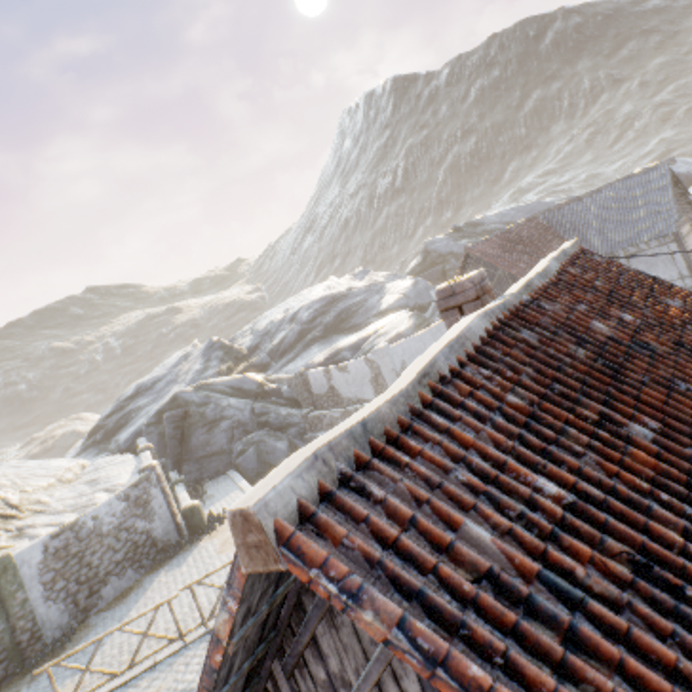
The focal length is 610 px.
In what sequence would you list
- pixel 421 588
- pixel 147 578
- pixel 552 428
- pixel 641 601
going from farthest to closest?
pixel 147 578, pixel 552 428, pixel 641 601, pixel 421 588

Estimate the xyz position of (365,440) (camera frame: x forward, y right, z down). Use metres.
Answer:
(3.84, 0.12, 0.53)

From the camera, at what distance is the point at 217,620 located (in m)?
3.50

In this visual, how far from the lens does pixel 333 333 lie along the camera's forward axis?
1713 inches

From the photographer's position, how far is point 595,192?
31309mm

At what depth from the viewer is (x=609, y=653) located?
9.94ft

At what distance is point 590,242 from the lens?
30.8 metres

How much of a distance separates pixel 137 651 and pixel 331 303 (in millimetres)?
31558

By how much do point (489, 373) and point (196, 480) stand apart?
98.3 ft

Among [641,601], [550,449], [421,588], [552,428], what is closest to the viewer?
[421,588]

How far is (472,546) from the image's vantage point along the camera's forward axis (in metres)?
3.41

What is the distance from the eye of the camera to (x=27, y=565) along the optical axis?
792 inches

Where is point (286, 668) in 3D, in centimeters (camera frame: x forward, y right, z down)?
(434, -39, 203)

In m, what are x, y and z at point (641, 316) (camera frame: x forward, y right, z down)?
(7.22, 3.48, -0.40)

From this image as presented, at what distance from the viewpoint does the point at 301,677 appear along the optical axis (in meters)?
4.34

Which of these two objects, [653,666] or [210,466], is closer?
[653,666]

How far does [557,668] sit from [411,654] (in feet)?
2.18

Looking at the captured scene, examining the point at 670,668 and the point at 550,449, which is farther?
the point at 550,449

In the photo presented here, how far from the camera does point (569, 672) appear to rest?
2.92m

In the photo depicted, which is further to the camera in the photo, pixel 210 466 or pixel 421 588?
pixel 210 466

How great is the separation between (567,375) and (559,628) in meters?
2.66

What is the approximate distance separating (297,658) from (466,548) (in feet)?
5.31

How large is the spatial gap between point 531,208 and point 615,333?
151ft
